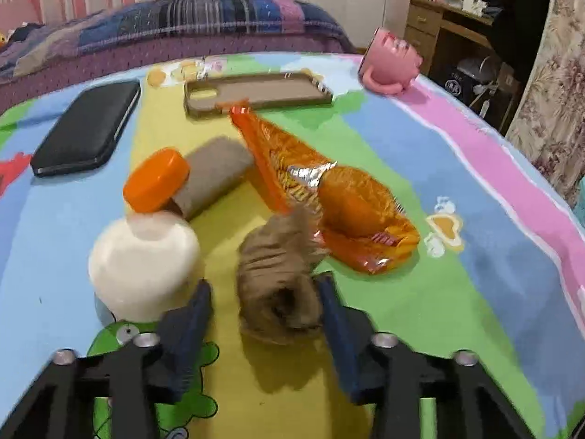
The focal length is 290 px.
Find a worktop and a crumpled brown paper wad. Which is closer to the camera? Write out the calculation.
Worktop: pixel (473, 274), depth ≈ 13.9 cm
Crumpled brown paper wad: pixel (280, 278), depth ≈ 9.2 cm
Compare the depths: 9.2 < 13.9
Closer: crumpled brown paper wad
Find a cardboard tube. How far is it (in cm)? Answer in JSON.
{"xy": [213, 176], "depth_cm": 15.2}
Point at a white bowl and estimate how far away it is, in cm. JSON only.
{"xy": [144, 269], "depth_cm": 12.0}
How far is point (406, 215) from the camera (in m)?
0.17
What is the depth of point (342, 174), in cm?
15.1
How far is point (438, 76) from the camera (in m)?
1.62
